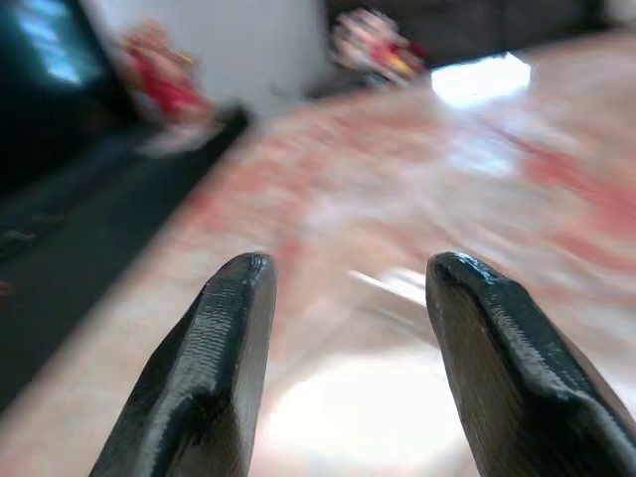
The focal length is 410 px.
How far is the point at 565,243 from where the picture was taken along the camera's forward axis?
26.3cm

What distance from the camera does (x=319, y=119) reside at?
2.441 feet

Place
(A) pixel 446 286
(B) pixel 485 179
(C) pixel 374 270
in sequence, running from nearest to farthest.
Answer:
(A) pixel 446 286 → (C) pixel 374 270 → (B) pixel 485 179

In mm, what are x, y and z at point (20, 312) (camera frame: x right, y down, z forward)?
(-622, 158, 832)

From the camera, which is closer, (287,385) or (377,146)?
(287,385)

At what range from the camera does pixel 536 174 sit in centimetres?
34.8

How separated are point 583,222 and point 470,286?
254 mm

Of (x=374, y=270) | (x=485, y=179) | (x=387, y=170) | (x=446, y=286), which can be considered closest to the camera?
(x=446, y=286)

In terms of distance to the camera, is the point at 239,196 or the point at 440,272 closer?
the point at 440,272

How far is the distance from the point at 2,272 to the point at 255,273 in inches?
40.59

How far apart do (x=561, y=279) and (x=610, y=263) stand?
3.2cm

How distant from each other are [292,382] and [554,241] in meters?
0.194

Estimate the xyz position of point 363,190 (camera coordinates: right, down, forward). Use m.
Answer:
(0.044, -0.048, 0.410)

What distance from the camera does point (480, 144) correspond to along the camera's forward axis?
428 mm

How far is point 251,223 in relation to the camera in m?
0.417

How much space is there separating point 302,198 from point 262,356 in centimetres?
35.8

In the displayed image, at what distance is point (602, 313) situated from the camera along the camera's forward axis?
0.689 feet

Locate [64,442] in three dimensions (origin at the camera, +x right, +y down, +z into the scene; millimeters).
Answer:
(-149, 120, 233)

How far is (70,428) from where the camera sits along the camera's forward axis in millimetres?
241

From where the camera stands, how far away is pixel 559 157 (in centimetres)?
36.2

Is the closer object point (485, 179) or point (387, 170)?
point (485, 179)

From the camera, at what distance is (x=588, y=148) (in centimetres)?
36.2

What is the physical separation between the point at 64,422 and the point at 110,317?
102mm
